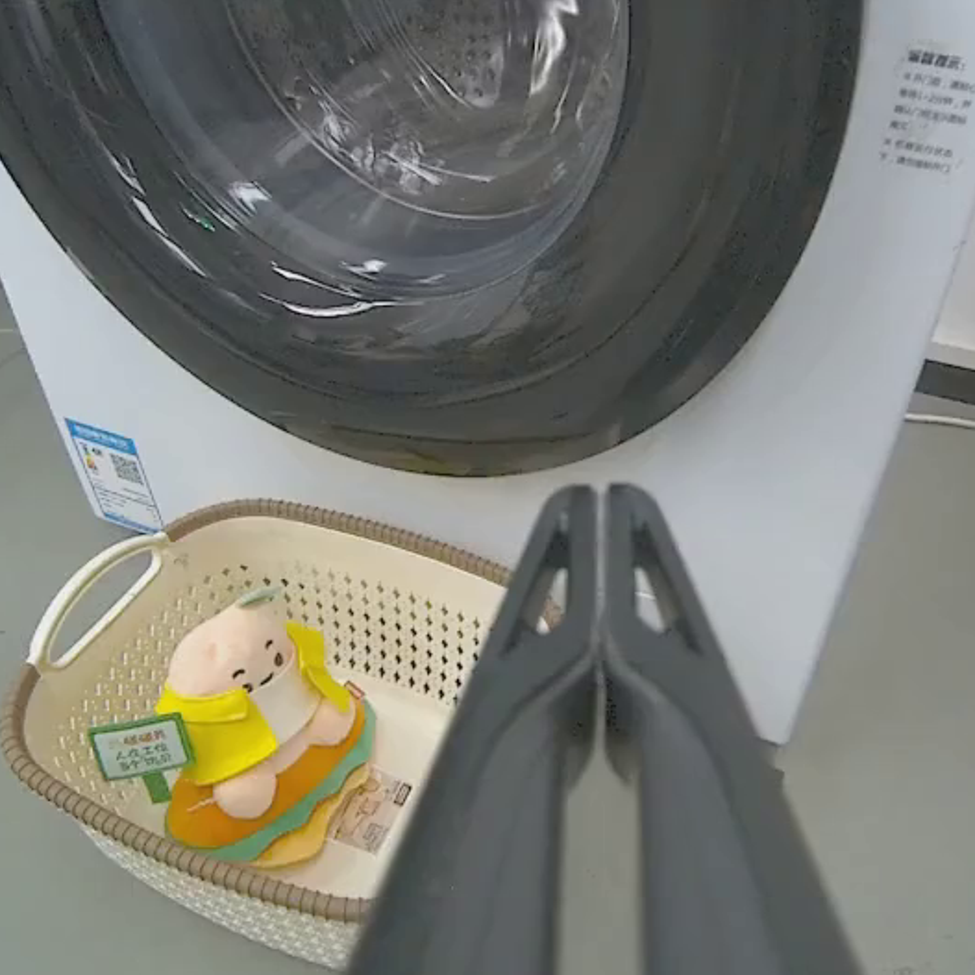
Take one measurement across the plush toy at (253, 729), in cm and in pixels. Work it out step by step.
True size ≈ 12.1 cm
Endpoints: (185, 735), (372, 720)
Size in pixels = √((372 − 185)² + (735 − 720)²) = 188 px
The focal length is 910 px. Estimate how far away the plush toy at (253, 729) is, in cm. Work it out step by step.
Depth = focal length × true size ÷ size in pixels = 910 × 12.1 ÷ 188 = 58.6 cm
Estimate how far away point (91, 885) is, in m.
0.572
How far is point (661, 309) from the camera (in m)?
0.416
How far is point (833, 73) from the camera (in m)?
0.327
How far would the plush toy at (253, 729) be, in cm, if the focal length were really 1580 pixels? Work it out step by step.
Depth = focal length × true size ÷ size in pixels = 1580 × 12.1 ÷ 188 = 101.7 cm
